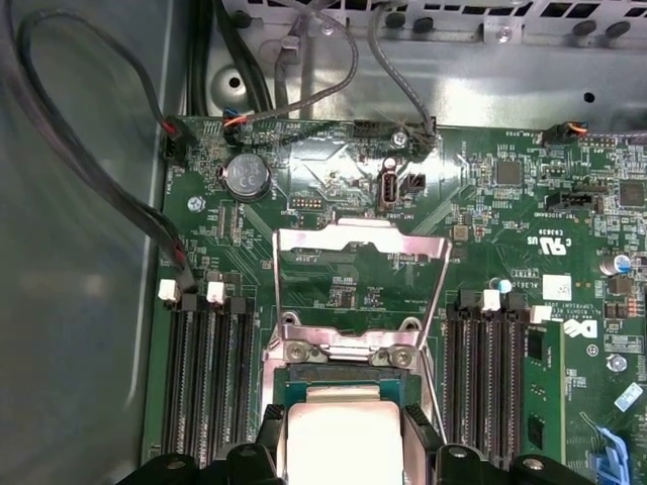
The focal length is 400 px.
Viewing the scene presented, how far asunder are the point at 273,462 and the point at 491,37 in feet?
0.73

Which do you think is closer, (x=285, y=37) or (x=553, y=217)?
(x=553, y=217)

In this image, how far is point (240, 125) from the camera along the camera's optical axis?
0.19 metres

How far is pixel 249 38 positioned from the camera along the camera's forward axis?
0.22 m

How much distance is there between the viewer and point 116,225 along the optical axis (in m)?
0.16

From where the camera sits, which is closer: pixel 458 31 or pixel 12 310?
pixel 12 310

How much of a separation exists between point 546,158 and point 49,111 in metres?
0.20

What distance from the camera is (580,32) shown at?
0.21 metres

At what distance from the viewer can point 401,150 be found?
0.19 metres

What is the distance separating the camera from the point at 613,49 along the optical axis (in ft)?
0.69

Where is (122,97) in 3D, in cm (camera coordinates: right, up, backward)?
(-7.9, 5.9, -15.6)

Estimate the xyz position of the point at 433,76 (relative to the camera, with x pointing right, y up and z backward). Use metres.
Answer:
(0.057, 0.090, -0.209)

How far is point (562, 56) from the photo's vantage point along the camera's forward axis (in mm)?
209

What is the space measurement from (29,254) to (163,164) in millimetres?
89

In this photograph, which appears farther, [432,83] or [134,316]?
[432,83]

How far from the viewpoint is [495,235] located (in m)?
0.18
